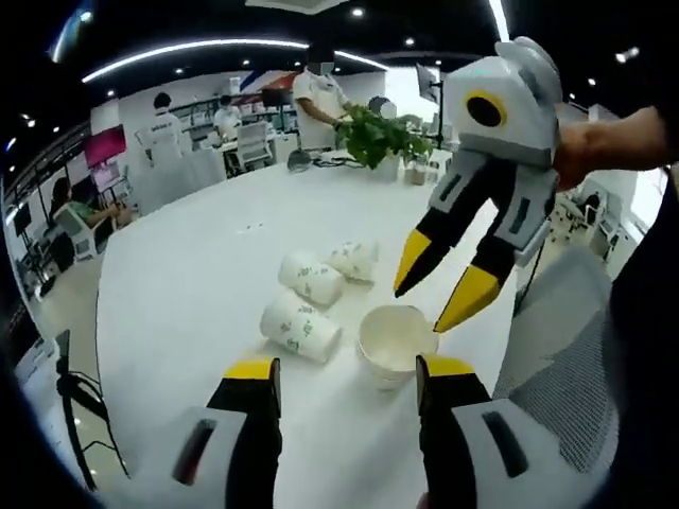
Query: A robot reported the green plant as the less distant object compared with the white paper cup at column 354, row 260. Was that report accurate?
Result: no
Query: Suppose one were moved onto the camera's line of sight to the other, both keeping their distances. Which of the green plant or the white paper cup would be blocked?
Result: the green plant
